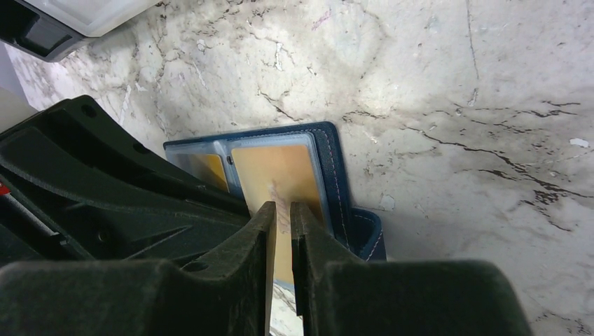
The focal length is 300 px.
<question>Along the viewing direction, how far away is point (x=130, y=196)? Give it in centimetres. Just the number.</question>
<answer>14.9</answer>
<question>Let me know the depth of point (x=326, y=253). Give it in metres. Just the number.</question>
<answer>0.084</answer>
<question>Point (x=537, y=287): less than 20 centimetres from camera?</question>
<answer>Yes</answer>
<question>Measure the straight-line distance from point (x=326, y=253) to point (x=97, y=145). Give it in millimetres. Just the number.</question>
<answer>142</answer>
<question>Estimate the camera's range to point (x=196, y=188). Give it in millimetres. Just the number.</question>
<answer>174</answer>
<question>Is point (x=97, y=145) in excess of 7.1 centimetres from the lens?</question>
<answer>Yes</answer>
